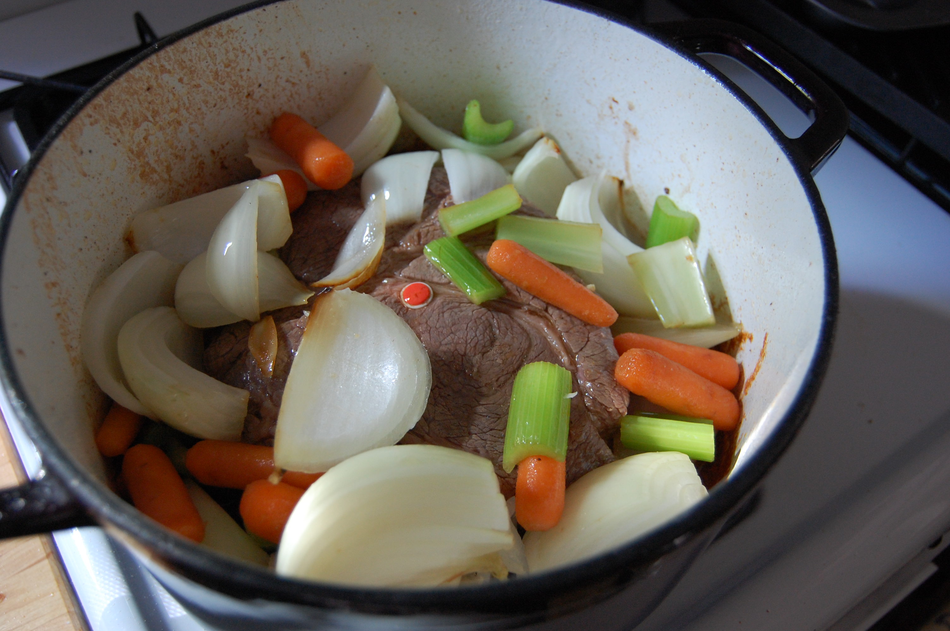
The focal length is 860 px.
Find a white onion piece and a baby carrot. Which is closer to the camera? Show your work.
White onion piece: pixel (396, 518), depth ≈ 26.3 cm
Baby carrot: pixel (237, 465), depth ≈ 31.0 cm
Depths: 26.3 < 31.0
Closer: white onion piece
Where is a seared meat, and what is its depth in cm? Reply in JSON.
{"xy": [447, 340], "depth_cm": 34.2}
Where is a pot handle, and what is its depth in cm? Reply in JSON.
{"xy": [775, 76], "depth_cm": 34.2}
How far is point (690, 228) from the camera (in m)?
0.385
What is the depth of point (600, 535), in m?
0.291
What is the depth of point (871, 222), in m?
0.415
